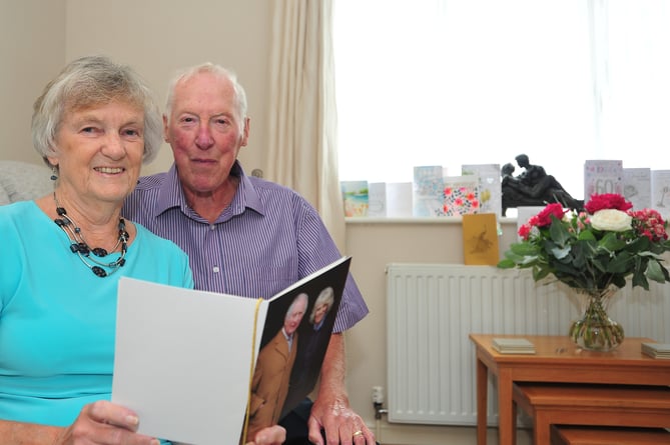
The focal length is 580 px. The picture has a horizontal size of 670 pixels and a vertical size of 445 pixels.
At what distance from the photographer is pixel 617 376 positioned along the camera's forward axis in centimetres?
189

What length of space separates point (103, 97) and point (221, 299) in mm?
504

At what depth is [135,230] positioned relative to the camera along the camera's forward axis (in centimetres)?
118

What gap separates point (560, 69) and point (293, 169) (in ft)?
4.31

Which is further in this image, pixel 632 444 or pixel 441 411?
pixel 441 411

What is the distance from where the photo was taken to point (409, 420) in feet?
8.23

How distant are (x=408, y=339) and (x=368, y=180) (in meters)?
0.76

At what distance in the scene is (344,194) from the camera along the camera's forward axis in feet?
8.82

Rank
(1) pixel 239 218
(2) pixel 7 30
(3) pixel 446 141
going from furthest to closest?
(3) pixel 446 141, (2) pixel 7 30, (1) pixel 239 218

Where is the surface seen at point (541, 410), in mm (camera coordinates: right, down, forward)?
(630, 575, 1763)

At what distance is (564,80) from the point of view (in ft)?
8.75

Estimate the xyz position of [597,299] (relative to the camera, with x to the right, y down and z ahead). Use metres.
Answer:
(0.92, 0.27, 2.01)

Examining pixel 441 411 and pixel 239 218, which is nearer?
pixel 239 218

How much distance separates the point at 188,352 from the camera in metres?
0.78

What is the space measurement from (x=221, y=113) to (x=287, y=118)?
1.08 m

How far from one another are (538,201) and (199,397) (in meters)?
2.09

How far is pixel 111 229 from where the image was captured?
1.11 meters

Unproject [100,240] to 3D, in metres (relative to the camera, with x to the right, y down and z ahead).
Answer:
(-0.44, 0.03, 1.08)

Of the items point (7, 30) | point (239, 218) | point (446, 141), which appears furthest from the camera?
point (446, 141)

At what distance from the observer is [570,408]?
1.76 metres

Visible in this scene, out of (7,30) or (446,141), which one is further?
(446,141)

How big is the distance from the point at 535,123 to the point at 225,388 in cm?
228

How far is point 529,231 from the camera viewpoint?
210cm
